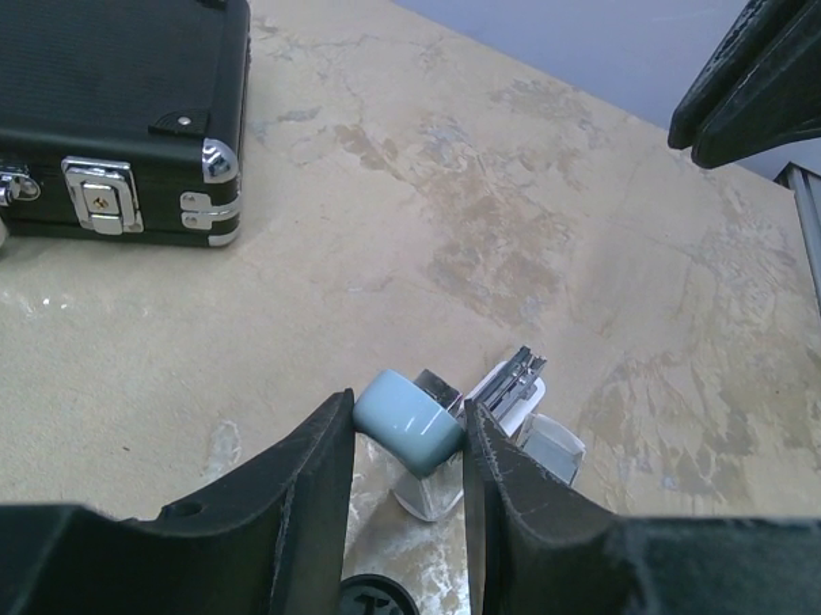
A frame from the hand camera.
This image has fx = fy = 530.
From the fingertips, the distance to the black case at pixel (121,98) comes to 23.0 centimetres.
